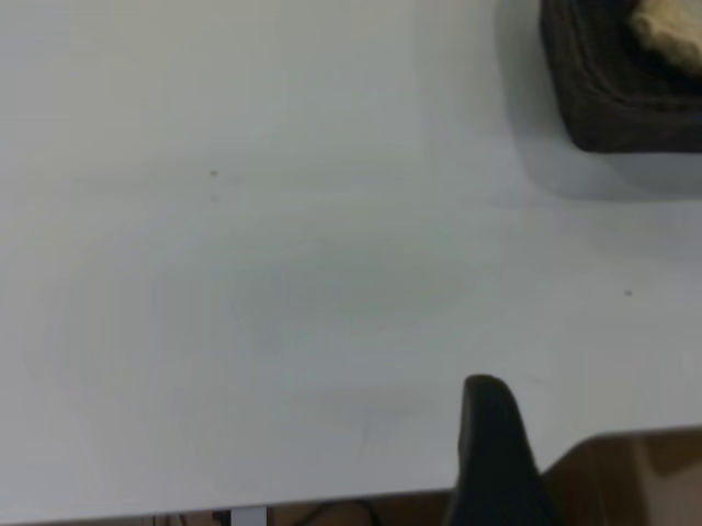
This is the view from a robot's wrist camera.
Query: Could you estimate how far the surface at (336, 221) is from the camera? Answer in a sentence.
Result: The surface at (336, 221) sits about 476mm away.
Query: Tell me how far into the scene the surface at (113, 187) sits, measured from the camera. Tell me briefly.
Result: 487mm, roughly.
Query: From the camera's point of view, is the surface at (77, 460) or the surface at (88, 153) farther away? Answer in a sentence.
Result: The surface at (88, 153) is further away.
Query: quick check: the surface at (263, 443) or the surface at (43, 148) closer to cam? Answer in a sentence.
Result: The surface at (263, 443) is closest.
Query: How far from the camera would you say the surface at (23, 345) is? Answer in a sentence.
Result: The surface at (23, 345) sits about 438mm away.
